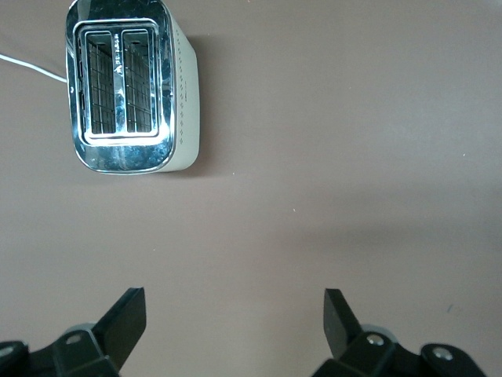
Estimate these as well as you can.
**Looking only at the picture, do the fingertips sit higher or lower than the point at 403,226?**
lower

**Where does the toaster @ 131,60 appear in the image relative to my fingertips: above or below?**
above

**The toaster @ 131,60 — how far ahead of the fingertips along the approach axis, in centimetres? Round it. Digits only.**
30

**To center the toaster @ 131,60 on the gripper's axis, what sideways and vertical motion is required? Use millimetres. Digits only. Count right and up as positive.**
(-170, 229)

